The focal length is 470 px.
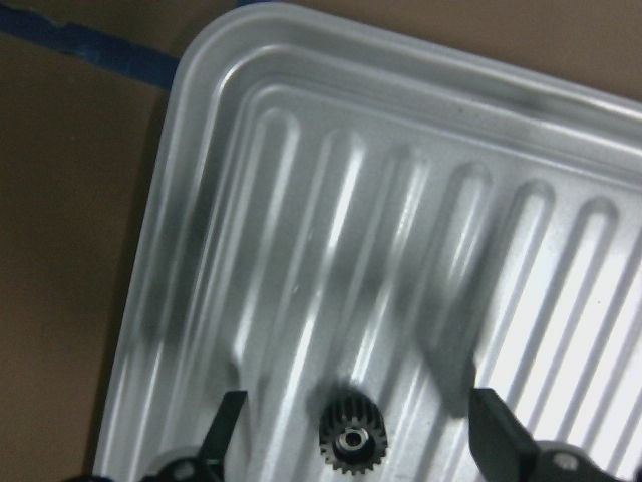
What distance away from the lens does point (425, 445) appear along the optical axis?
6.28 inches

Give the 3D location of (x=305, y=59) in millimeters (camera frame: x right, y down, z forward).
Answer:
(-5, -54, 139)

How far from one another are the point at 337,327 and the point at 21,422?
0.120m

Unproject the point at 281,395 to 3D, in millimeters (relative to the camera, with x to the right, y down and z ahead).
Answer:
(-14, 52, 158)

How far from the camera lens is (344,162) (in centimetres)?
14.4

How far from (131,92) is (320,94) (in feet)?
0.192

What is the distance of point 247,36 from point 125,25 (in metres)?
0.039

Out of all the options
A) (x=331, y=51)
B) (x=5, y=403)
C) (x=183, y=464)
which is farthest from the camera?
(x=5, y=403)

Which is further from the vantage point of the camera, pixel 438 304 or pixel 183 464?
pixel 438 304

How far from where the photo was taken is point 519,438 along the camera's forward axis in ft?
0.387

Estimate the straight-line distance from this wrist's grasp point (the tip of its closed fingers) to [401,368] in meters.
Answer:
0.022

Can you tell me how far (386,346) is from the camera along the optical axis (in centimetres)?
15.4

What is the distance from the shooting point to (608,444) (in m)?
0.158

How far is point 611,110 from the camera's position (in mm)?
137

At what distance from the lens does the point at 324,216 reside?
0.147 m

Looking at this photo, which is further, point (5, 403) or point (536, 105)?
point (5, 403)

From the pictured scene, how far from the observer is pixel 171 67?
143mm

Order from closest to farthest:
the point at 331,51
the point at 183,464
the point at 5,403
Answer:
1. the point at 183,464
2. the point at 331,51
3. the point at 5,403

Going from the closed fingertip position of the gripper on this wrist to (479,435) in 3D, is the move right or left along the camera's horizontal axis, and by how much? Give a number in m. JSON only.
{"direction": "right", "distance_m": 0.035}

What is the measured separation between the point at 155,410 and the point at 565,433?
0.139 metres

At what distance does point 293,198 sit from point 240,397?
6.5 centimetres

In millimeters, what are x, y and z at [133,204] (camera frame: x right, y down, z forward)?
(-61, -12, 150)

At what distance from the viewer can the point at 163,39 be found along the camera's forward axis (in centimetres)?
14.2

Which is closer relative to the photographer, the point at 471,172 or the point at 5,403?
the point at 471,172

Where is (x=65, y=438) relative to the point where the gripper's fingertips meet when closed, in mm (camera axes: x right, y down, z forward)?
(-105, 13, 7)

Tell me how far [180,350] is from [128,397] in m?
0.024
